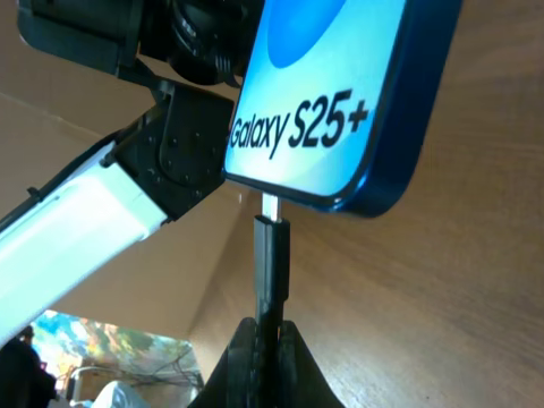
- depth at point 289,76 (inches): 3.0
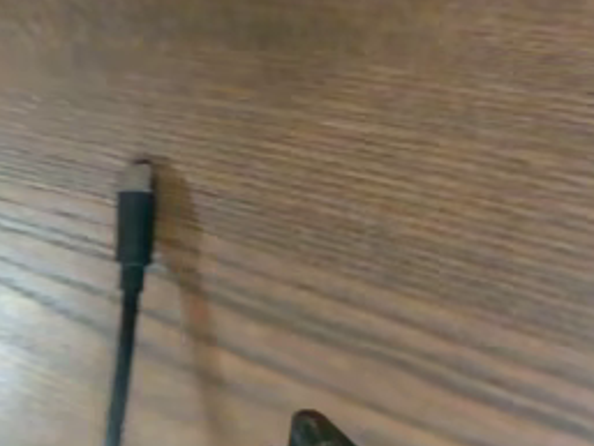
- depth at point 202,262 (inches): 7.3
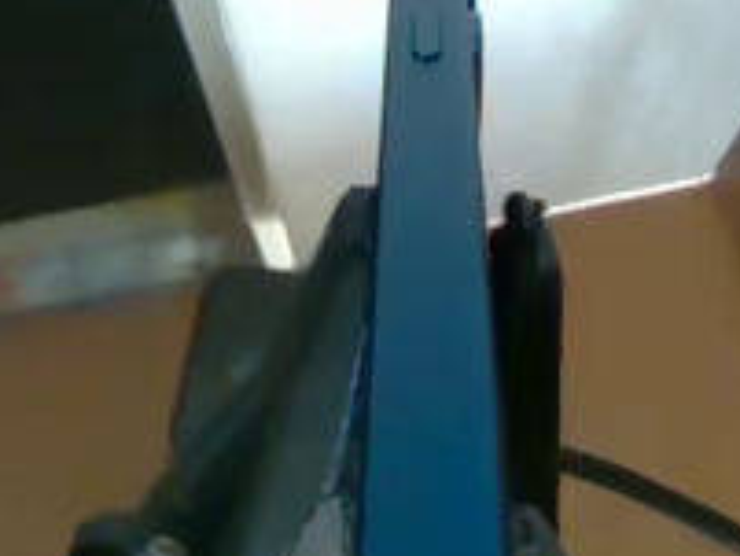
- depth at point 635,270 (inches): 38.8
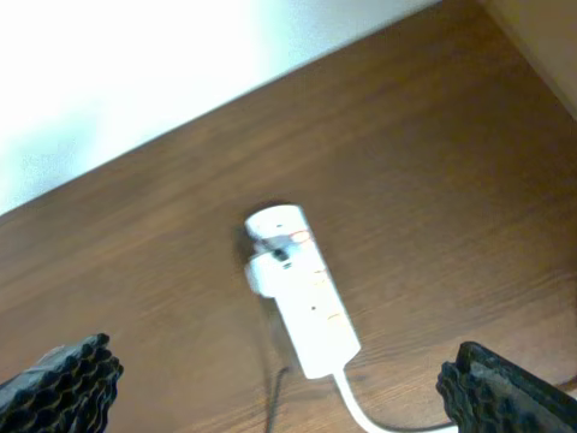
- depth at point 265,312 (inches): 19.1
